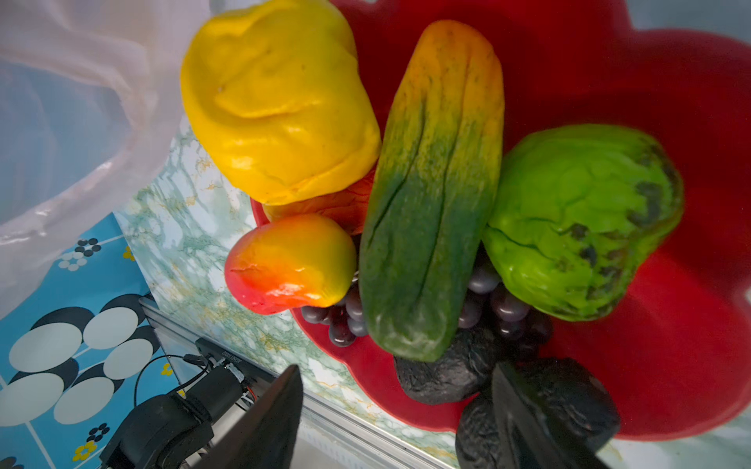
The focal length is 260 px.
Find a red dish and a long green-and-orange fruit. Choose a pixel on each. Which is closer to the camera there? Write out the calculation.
Red dish: pixel (666, 352), depth: about 11.5 cm
Long green-and-orange fruit: pixel (439, 163), depth: about 9.1 cm
Comparison: 9.1 < 11.5
Closer to the camera: long green-and-orange fruit
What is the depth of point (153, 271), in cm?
45.3
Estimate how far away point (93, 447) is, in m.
0.513
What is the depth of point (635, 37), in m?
0.083
